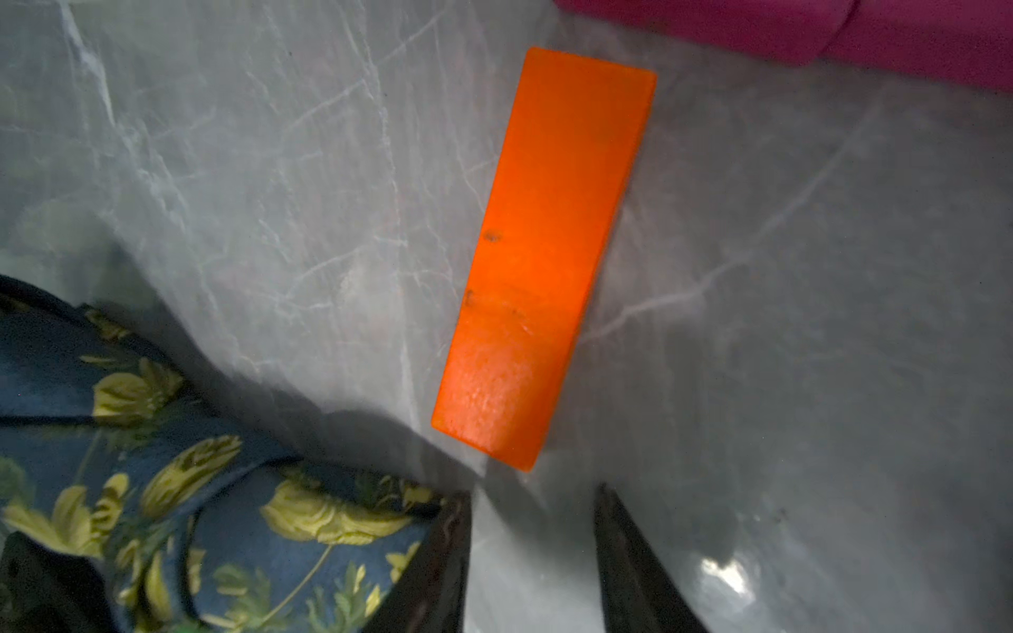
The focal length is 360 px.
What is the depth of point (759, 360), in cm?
8.3
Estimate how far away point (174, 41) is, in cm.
12.1
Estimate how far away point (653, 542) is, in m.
0.093
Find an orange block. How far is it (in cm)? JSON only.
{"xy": [582, 102], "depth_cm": 7.5}
